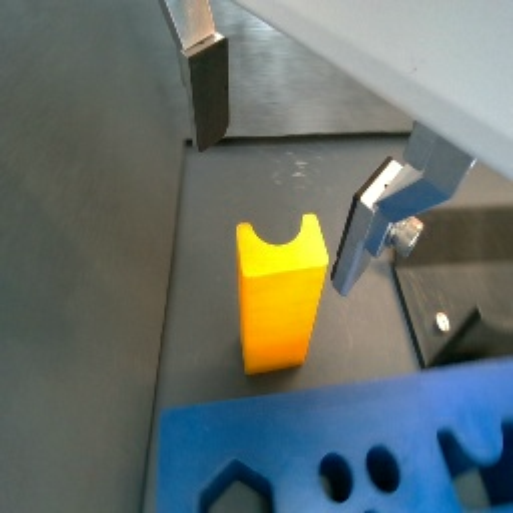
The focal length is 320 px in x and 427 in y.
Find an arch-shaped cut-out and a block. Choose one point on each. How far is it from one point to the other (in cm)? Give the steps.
Arch-shaped cut-out: at (235, 475), depth ≈ 19.4 cm
Block: at (281, 287), depth ≈ 17.7 cm
Gap in the image plane ≈ 9.3 cm
Depth gap = 19.4 - 17.7 = 1.7 cm
Distance = √(gap in the image plane² + depth gap²) = √(9.3² + 1.7²) = 9.5 cm
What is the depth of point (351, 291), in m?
0.28
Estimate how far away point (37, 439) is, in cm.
16.5
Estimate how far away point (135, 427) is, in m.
0.21
